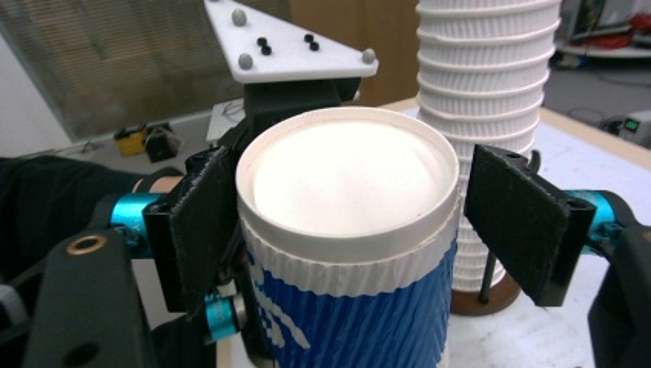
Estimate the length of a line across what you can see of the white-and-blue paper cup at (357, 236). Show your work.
Physical span ≈ 5.4 cm
Opposite edges: (246, 238), (455, 236)
Apparent span = √((455 - 246)² + (238 - 236)²) = 209 px
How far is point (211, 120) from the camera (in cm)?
225.9
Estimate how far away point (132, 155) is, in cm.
212.0
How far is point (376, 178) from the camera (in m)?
0.095
